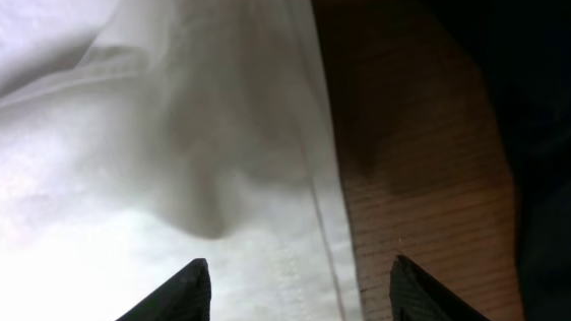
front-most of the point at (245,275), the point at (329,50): The point at (329,50)
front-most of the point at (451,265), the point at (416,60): The point at (416,60)
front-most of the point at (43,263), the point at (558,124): The point at (558,124)
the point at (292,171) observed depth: 11 cm
